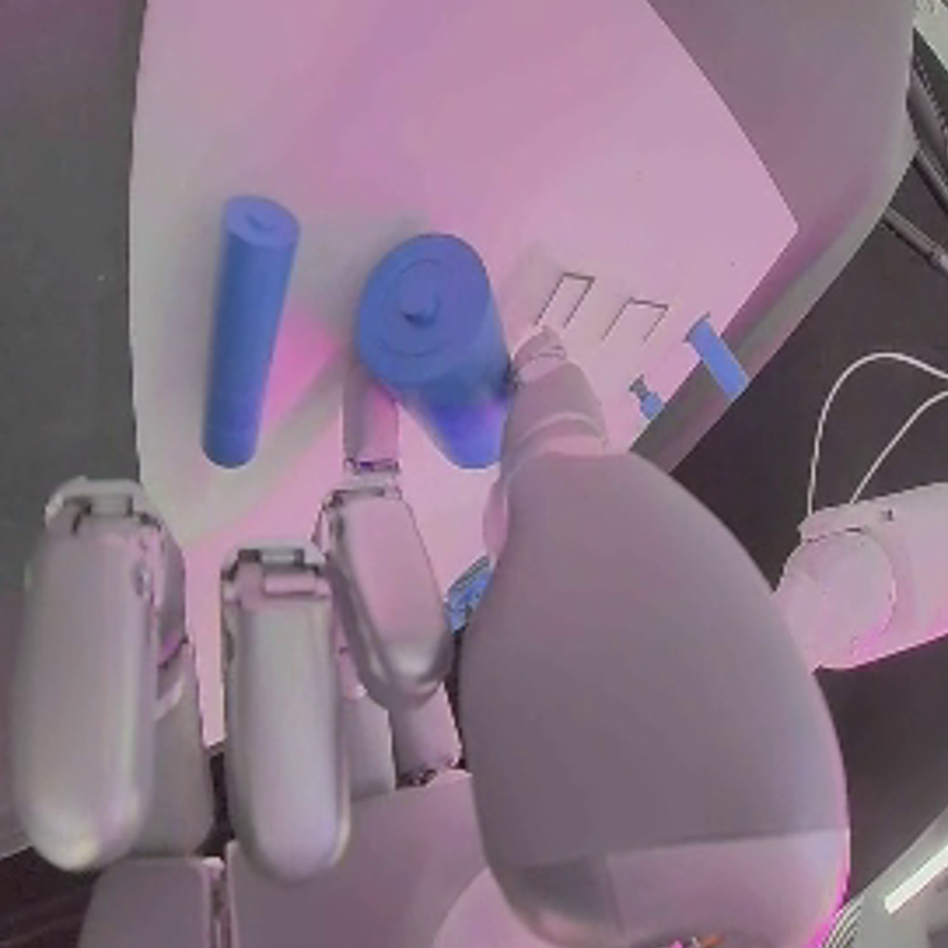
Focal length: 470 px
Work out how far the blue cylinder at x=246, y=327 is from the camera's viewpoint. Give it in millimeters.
79 mm.
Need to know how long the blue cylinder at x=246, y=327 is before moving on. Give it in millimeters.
48 mm.
